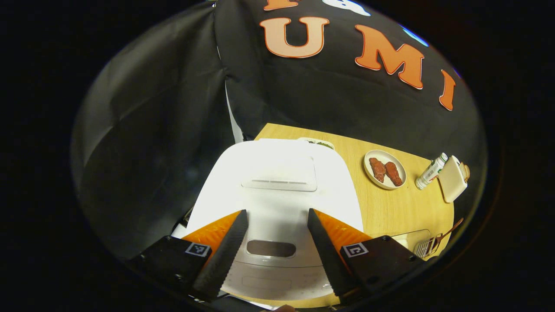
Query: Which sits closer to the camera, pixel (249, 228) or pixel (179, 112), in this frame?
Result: pixel (249, 228)
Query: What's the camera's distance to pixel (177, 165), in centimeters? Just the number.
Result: 59.1
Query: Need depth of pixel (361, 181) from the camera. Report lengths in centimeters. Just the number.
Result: 40.2
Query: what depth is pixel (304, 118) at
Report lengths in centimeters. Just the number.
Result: 69.8
